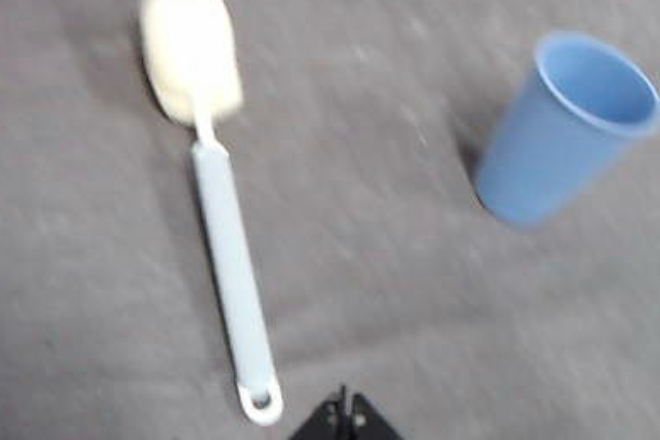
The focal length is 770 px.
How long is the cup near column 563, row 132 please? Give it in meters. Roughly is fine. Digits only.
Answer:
0.12
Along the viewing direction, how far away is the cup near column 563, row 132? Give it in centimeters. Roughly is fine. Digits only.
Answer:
44
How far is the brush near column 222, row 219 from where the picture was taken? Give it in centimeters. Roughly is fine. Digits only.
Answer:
41
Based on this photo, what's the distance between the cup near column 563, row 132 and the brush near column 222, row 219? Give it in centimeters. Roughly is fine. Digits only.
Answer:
20
